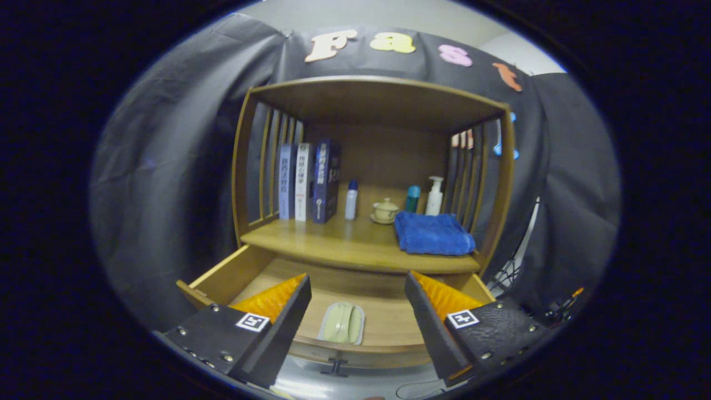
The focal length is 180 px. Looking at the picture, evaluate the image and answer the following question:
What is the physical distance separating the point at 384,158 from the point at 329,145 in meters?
0.222

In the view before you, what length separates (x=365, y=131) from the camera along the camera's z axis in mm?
582

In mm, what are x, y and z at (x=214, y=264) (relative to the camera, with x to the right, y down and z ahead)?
(-626, 285, 563)

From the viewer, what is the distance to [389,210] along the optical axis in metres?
0.527

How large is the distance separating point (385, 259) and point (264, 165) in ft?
1.227

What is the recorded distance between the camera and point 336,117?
500 mm

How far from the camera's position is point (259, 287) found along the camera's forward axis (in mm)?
323

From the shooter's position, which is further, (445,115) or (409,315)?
(445,115)

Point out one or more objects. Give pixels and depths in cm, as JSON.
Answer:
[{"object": "wooden cabinet", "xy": [372, 105], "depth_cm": 38.0}, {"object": "counter", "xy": [333, 241], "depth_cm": 39.3}, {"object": "open drawer", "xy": [383, 322], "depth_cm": 27.5}]

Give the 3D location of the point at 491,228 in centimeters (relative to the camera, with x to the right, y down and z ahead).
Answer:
(26.2, 4.8, 28.9)

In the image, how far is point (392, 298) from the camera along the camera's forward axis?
35.2 cm

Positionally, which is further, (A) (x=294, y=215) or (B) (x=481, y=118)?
(A) (x=294, y=215)

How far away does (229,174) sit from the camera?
0.621 metres

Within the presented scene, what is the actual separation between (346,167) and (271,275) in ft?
1.504

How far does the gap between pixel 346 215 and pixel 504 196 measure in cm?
43.7

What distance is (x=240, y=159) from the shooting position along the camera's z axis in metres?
0.304

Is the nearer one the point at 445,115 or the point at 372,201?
the point at 445,115

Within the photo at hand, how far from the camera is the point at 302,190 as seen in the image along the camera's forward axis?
0.487m
